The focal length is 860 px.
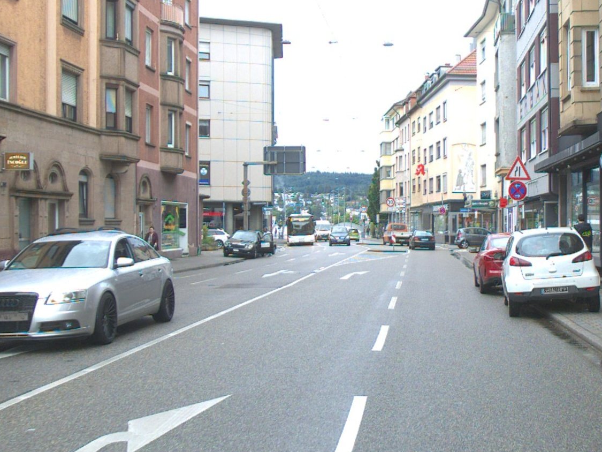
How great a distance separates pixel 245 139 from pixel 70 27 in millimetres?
42863

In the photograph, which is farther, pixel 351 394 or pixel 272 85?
pixel 272 85

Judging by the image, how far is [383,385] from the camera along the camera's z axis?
847 centimetres

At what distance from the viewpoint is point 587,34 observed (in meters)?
22.8

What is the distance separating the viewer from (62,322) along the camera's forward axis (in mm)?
10904

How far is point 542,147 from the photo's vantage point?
105ft

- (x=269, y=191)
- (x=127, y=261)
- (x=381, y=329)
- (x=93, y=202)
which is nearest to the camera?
(x=127, y=261)

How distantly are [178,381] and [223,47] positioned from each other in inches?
2583

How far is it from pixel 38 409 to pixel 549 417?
14.1ft

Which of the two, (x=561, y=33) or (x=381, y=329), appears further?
(x=561, y=33)

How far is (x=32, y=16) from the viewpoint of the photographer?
27.5 meters

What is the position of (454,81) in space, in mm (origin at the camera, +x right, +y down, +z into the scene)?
(13660, -12210, 75987)

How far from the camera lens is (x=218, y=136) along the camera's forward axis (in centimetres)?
7219

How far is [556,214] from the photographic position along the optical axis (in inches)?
1278

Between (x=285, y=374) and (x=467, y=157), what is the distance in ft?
226

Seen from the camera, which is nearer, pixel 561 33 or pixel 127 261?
pixel 127 261

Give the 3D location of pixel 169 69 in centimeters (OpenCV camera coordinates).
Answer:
(-643, -731, 4300)

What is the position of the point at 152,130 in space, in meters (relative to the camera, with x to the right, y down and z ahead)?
(-6.71, -4.12, 39.75)

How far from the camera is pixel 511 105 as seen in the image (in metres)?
43.3

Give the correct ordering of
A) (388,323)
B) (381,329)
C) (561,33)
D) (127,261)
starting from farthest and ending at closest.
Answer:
1. (561,33)
2. (388,323)
3. (381,329)
4. (127,261)

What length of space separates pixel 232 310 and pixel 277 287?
21.0ft

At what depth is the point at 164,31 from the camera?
40743 millimetres

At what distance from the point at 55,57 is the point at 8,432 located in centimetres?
2423
